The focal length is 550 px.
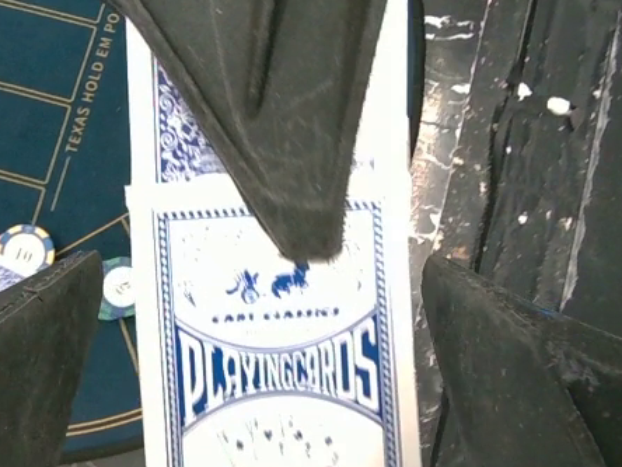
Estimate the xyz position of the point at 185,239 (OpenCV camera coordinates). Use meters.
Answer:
(-0.029, 0.001, 0.125)

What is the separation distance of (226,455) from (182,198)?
0.196 feet

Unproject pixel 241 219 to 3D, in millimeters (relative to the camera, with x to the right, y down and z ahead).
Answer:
(-16, -3, 126)

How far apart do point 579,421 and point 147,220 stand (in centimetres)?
9.2

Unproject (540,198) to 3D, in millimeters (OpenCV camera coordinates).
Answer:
(170, -27, 419)

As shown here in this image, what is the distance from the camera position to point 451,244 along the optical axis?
0.415 meters

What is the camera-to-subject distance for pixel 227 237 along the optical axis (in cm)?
12.6

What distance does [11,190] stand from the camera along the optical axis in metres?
0.380

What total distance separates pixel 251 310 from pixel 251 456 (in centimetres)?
3.3

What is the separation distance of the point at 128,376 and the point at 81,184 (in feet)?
0.461

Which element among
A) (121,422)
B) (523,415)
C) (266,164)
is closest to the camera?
(523,415)

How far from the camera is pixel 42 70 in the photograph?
1.265 feet

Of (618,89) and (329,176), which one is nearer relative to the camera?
(329,176)

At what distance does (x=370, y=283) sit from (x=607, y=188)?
35.9cm

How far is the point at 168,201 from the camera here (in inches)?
4.90

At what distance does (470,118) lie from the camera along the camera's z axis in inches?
16.51

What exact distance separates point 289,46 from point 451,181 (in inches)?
12.46

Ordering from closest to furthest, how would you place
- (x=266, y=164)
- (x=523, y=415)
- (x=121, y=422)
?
(x=523, y=415)
(x=266, y=164)
(x=121, y=422)

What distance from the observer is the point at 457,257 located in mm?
417

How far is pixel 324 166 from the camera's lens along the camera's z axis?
0.400 feet

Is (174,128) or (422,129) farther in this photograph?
(422,129)

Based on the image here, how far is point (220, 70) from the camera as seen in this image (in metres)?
0.116

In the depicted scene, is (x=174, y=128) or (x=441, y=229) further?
(x=441, y=229)
